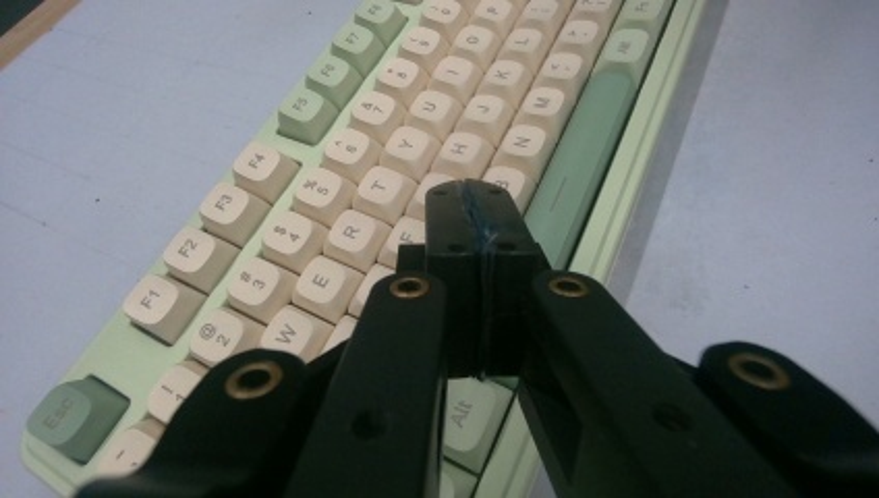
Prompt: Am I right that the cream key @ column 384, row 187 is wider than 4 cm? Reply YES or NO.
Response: NO.

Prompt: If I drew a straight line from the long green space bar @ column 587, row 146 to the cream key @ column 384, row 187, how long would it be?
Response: 6.9 cm.

